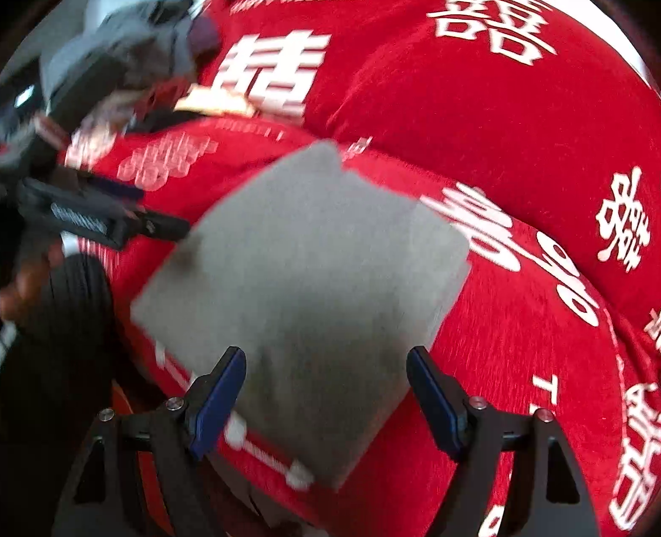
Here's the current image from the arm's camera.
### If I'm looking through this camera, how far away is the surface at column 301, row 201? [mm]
226

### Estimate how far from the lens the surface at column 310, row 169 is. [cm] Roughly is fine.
27

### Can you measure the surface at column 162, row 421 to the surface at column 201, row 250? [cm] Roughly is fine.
15

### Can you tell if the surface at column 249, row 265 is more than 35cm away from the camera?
No

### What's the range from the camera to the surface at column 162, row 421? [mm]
57

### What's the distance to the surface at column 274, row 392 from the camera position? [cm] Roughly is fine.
14

